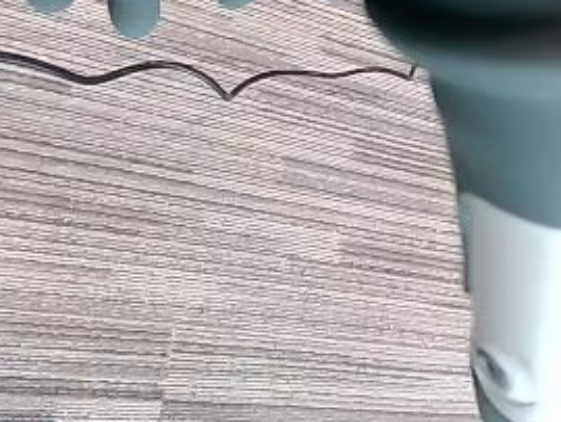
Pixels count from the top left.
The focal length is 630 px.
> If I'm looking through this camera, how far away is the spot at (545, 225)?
87 millimeters
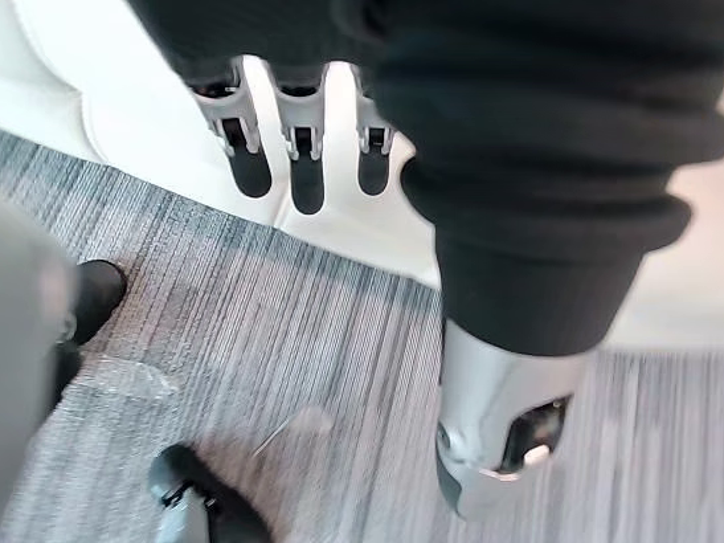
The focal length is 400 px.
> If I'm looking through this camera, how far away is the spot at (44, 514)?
469 millimeters
